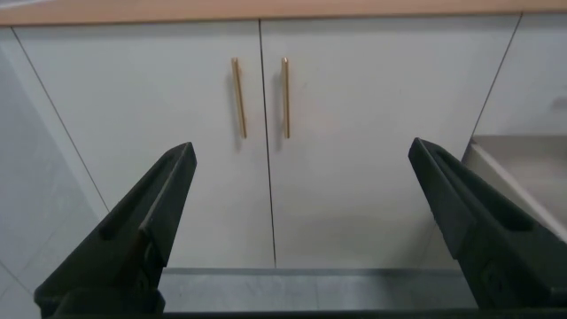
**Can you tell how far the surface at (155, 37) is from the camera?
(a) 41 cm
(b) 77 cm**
a

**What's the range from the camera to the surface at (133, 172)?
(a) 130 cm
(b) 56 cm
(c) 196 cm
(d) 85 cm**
b

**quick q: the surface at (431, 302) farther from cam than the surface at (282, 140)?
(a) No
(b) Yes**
b

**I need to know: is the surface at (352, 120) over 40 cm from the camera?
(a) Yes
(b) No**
a

